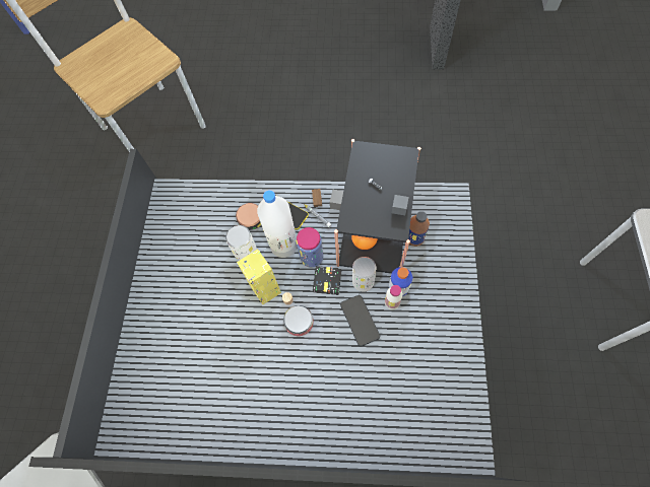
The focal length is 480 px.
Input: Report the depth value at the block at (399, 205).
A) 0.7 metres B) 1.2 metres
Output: B
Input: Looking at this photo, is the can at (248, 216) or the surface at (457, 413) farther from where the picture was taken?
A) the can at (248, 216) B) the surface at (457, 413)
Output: A
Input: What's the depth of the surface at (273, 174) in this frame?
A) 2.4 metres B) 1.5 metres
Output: A
